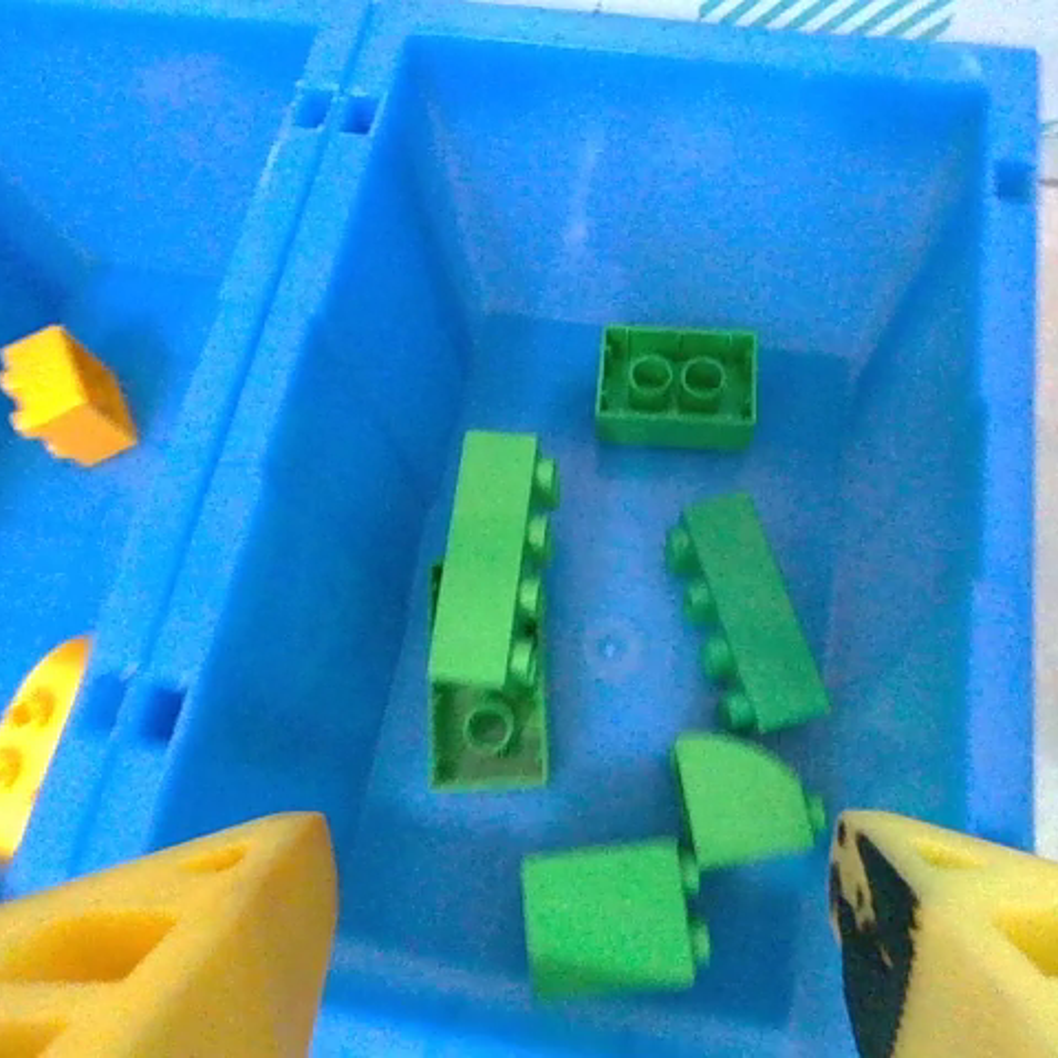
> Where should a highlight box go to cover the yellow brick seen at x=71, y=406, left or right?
left
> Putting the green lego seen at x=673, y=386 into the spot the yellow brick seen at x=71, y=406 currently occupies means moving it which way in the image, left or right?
left
